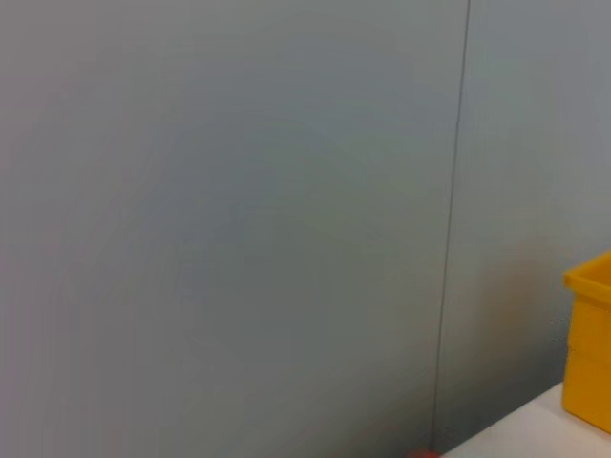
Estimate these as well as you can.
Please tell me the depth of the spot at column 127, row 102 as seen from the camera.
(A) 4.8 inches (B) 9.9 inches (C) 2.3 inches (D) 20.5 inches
(B) 9.9 inches
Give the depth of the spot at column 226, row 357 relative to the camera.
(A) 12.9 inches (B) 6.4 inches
(A) 12.9 inches
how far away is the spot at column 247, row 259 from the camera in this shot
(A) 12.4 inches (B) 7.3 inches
(A) 12.4 inches
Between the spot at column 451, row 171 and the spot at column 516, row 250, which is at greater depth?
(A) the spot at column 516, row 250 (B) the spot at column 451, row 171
(A) the spot at column 516, row 250
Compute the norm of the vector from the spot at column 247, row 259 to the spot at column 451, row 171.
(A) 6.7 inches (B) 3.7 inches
(A) 6.7 inches
